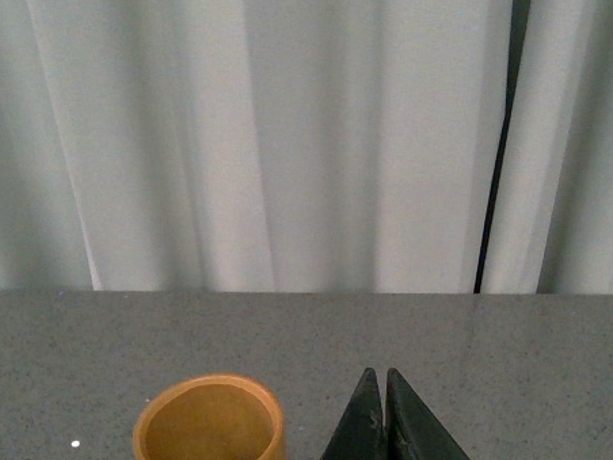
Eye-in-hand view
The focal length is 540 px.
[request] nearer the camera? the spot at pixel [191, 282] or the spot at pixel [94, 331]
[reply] spot at pixel [94, 331]
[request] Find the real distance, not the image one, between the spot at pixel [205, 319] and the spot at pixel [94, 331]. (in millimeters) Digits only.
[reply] 116
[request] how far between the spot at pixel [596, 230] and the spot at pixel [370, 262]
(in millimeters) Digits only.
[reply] 252
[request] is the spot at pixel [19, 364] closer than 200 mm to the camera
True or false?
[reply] False
